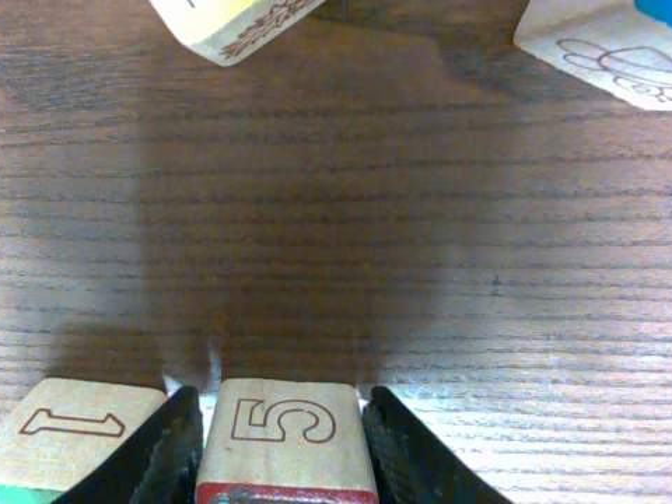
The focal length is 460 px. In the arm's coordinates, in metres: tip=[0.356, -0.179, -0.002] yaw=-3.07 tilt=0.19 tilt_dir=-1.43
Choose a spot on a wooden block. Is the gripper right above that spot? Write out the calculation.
Wooden block: at (284, 455)
Spot straight below the gripper: (273, 413)
Offset right in the image ~ 0.002 m
Offset up in the image ~ 0.005 m, after correcting for the viewing angle (in raw pixels, the point is below the landing spot)
Image right, in the arm's axes = (cos(yaw), sin(yaw)) = (cos(-3.07), sin(-3.07)) = (-0.997, -0.072)
Image up, in the arm's axes = (-sin(yaw), cos(yaw)) = (0.072, -0.997)
Move = offset right * image right + offset up * image up = 0.002 * (-0.997, -0.072) + 0.005 * (0.072, -0.997) = (-0.002, -0.005) m
New position = tip + move = (0.356, -0.179) + (-0.002, -0.005) = (0.354, -0.184) m
Length of the move = sqrt((-0.002)**2 + (-0.005)**2) = 0.005 m
Lined up (within 0.02 m)? 0.005 < 0.02, so yes
